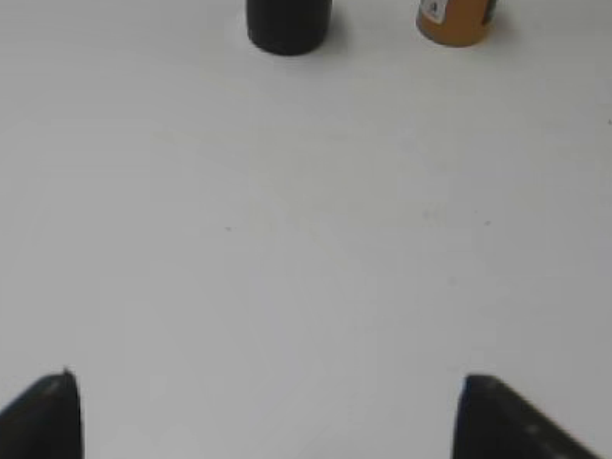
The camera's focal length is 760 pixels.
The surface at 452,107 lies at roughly 49 cm from the camera.
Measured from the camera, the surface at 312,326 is 37 cm away.
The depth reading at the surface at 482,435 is 11 cm.
